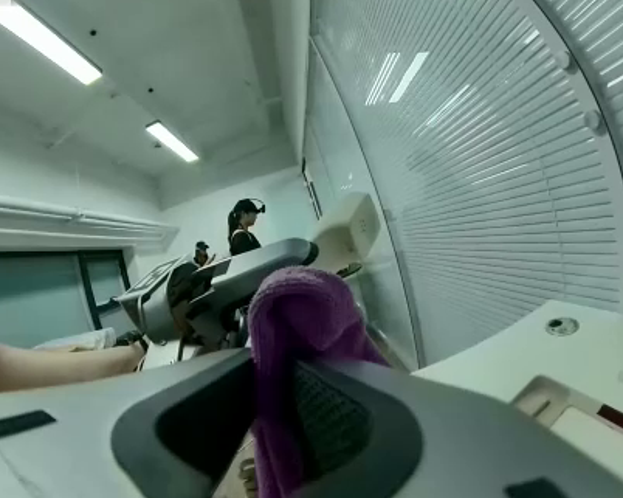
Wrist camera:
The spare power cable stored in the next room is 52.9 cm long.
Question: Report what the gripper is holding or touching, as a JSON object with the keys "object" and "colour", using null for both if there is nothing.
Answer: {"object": "cloth", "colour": "purple"}

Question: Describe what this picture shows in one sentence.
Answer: A wide-angle view from a gripper shows a purple cloth in front of it, with two people in dark caps, grey and white equipment, window blinds and ceiling lights in a white room.

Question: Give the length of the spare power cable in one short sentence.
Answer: The spare power cable is 52.9 cm long.

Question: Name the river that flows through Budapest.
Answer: The Danube

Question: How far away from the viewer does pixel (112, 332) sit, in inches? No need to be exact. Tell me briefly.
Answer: Depth: 68 in.

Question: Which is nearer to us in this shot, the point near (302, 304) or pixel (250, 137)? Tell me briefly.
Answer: It's the point near (302, 304).

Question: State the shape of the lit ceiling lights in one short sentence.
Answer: The ceiling lights are long, narrow rectangles.

